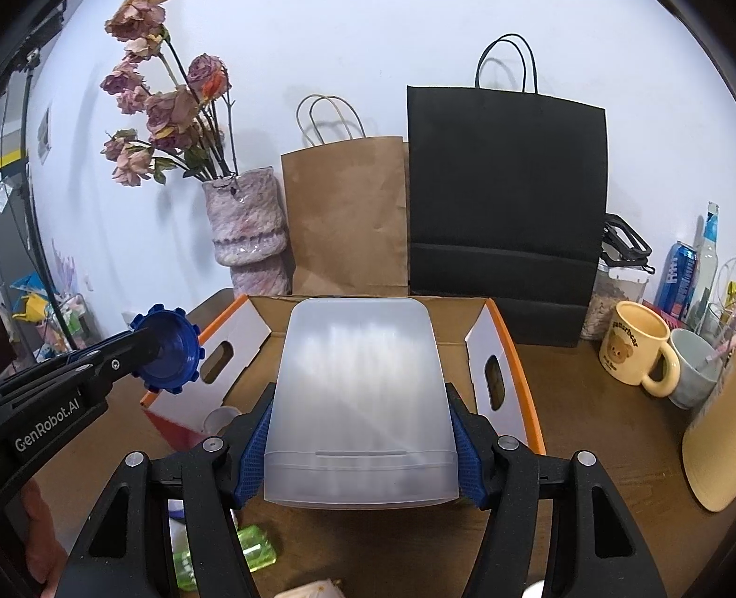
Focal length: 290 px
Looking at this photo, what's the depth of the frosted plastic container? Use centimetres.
approximately 8.7 centimeters
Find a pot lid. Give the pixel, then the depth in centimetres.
pot lid not found
